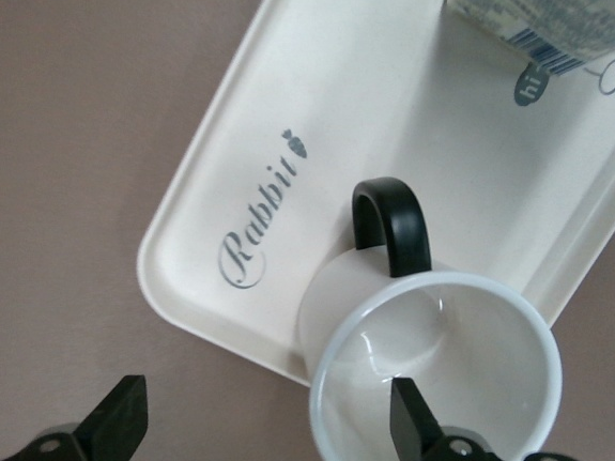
Robot, is the white cup @ 435,383 under 0.07 m from your finger tips?
A: Yes
B: No
B
